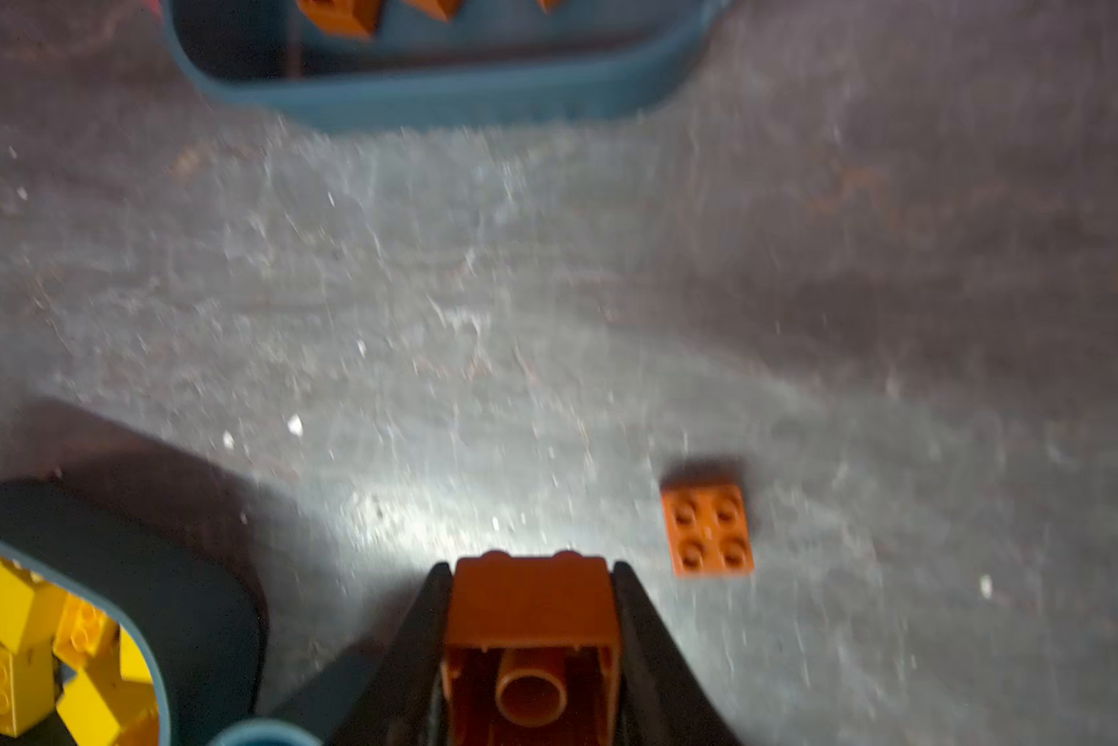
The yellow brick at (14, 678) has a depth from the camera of 10.5 in.
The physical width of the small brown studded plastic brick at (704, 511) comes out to 1.2 in.
